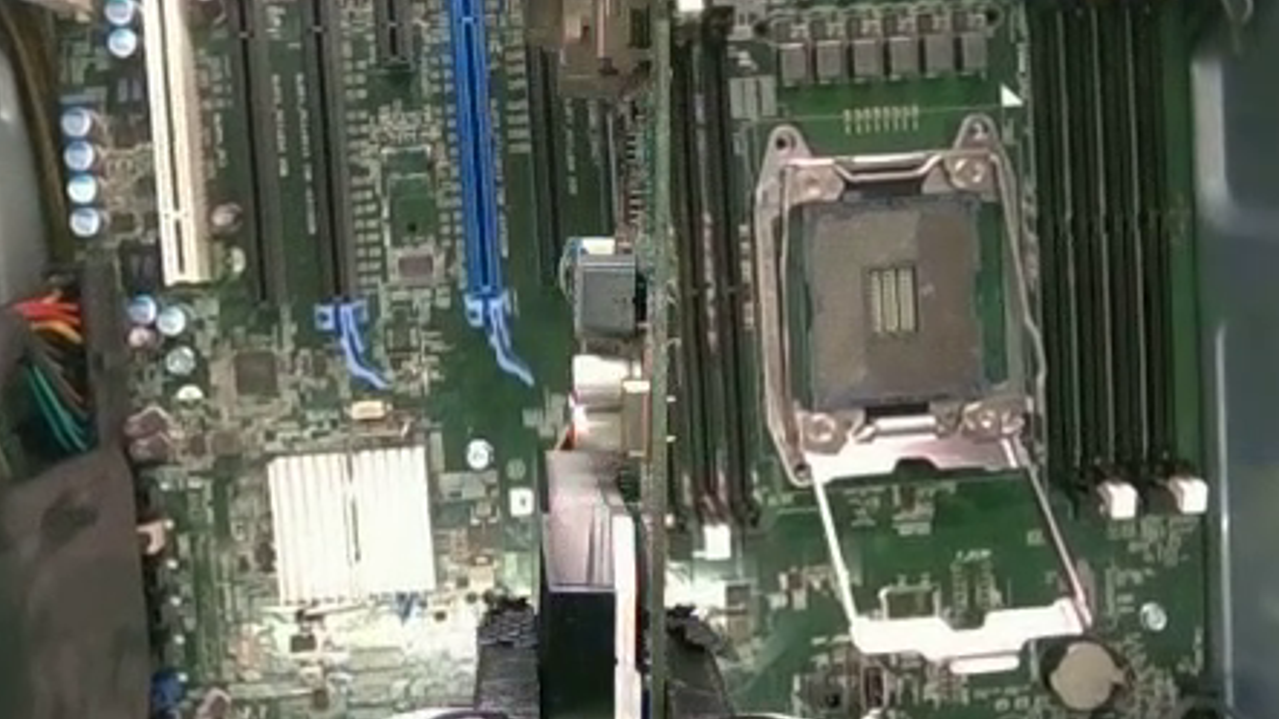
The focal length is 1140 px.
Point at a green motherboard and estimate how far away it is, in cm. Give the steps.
Position in the image: (893, 12)
Opposite edges: (122, 278), (1189, 224)
Size in pixels = sqrt((1189 - 122)**2 + (278 - 224)**2) = 1068 px
Actual size ~ 30.6 cm
Distance from the camera = focal length * actual size / size in pixels = 1140 * 30.6 / 1068 = 32.7 cm
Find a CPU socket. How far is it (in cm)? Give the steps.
Position in the image: (893, 295)
Opposite edges: (882, 157), (908, 459)
Size in pixels = sqrt((908 - 882)**2 + (459 - 157)**2) = 303 px
Actual size ~ 8.6 cm
Distance from the camera = focal length * actual size / size in pixels = 1140 * 8.6 / 303 = 32.4 cm
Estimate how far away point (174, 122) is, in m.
0.308
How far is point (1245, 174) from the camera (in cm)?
31.1
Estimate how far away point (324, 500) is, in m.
0.320
